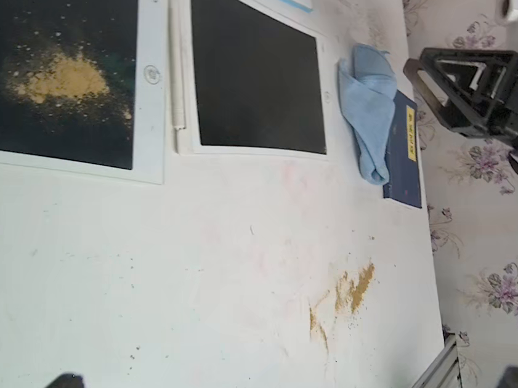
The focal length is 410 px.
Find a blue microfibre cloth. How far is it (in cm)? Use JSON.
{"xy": [370, 85], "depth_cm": 57.7}
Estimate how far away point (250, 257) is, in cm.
38.0
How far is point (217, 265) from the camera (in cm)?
34.7
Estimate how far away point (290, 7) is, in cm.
48.9
